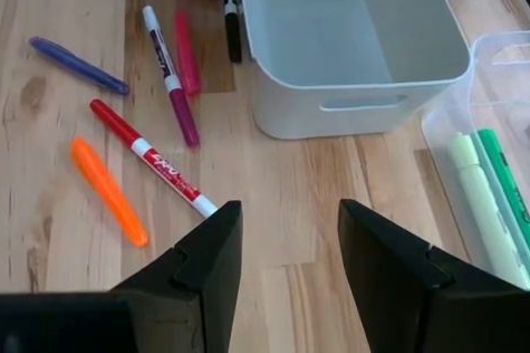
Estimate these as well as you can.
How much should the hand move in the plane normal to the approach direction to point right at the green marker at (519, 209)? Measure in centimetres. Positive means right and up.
[+17, -7]
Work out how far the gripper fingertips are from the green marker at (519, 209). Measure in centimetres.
22
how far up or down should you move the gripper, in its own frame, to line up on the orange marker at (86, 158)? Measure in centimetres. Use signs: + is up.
-3
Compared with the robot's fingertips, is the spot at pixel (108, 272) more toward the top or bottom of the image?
Bottom.
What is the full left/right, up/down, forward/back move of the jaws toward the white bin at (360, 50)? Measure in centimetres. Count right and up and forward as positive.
[+8, +3, +23]
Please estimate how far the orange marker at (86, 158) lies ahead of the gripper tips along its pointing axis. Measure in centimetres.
13
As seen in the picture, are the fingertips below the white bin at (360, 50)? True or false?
True.
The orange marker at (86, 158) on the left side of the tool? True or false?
True.
